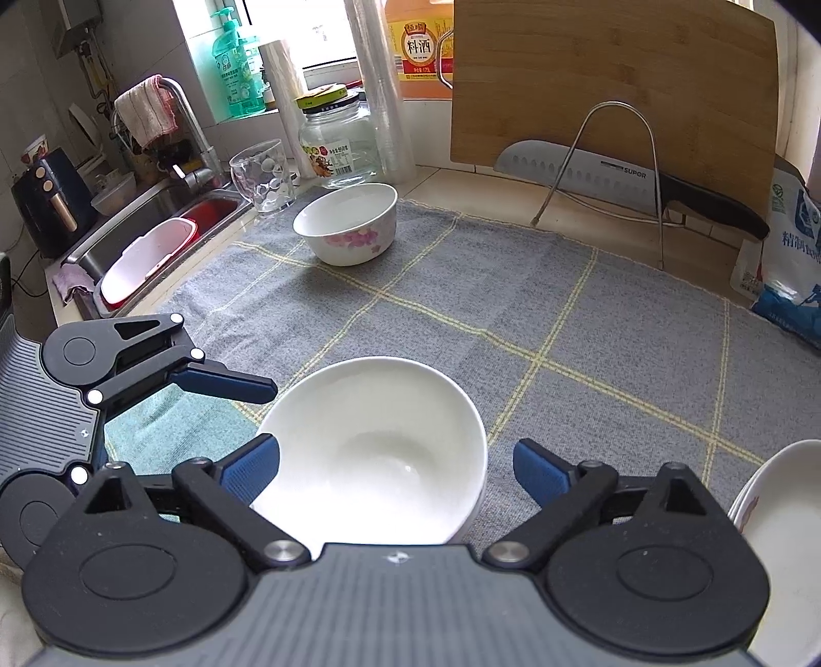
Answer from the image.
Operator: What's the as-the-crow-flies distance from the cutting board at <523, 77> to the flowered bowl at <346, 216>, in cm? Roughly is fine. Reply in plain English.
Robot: My estimate is 25 cm.
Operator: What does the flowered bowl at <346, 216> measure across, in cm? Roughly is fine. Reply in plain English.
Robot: Just about 9 cm.
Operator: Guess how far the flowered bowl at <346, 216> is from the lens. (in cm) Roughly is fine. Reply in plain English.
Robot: Depth: 41 cm.
